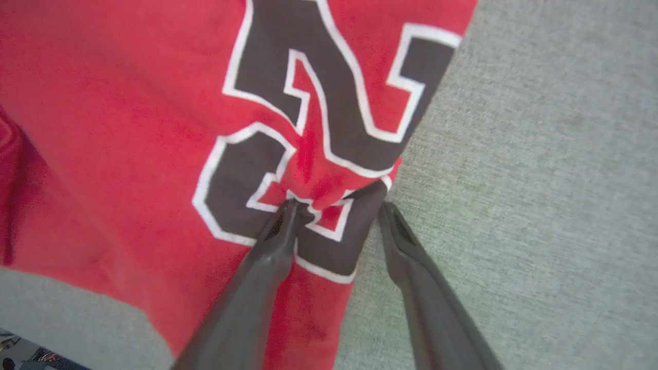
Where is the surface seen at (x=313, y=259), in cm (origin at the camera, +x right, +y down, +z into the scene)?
(-0.6, 2.9, 9.6)

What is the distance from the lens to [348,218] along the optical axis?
0.091 meters

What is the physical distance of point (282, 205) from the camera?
95 millimetres

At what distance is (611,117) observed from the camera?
0.088 m

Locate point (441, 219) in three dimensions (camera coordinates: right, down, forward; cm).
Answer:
(4.2, 1.3, 9.4)

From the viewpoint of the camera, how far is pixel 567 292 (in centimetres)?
9.4

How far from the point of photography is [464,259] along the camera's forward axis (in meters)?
0.095

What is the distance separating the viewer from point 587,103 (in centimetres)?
8.8

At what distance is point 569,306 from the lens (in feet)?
0.310

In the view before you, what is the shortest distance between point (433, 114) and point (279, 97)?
55mm

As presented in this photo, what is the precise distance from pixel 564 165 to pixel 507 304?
0.186ft

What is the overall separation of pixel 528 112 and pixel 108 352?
8.44 inches

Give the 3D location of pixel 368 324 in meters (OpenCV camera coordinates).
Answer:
(0.016, 0.056, 0.100)

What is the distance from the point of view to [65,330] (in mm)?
121

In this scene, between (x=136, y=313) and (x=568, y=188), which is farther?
(x=136, y=313)

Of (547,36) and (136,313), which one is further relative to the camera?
(136,313)

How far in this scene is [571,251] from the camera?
0.092 meters

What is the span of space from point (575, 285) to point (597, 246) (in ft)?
0.055

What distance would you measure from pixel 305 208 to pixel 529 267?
8.8cm

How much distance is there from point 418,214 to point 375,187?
0.020 metres
